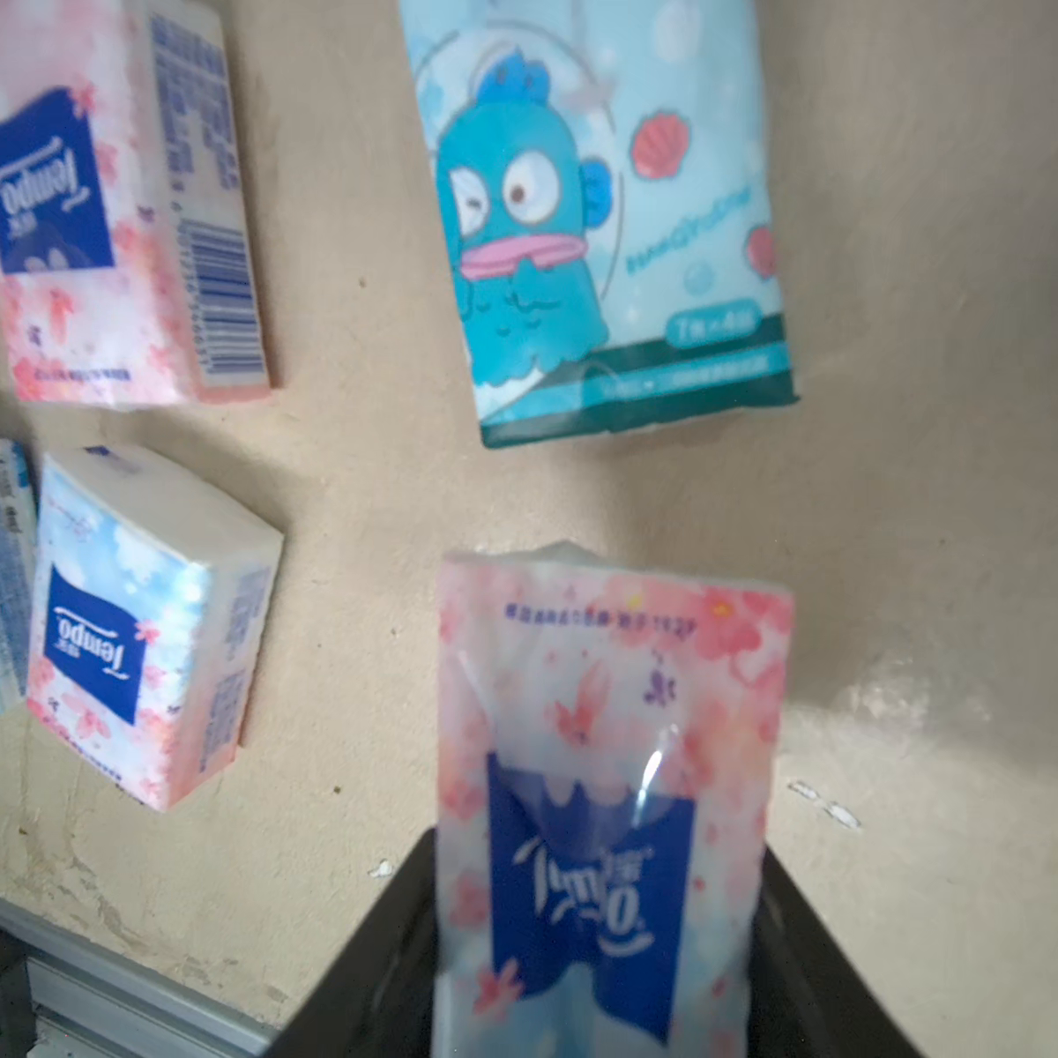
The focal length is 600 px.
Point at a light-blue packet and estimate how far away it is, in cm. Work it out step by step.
Location: (591, 112)
Edges: (443, 224), (766, 181)
Span in pixels = √((766 - 443)² + (224 - 181)²) = 326 px
Real span ≈ 5.1 cm
Depth = focal length × real span / span in pixels = 600 × 5.1 / 326 = 9.4 cm
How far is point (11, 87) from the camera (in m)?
0.114
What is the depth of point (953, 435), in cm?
11.0
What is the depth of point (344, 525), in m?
0.152
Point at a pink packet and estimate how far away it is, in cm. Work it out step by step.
Location: (614, 677)
Edges: (440, 799), (766, 803)
Span in pixels = √((766 - 440)² + (803 - 799)²) = 326 px
Real span ≈ 3.9 cm
Depth = focal length × real span / span in pixels = 600 × 3.9 / 326 = 7.2 cm
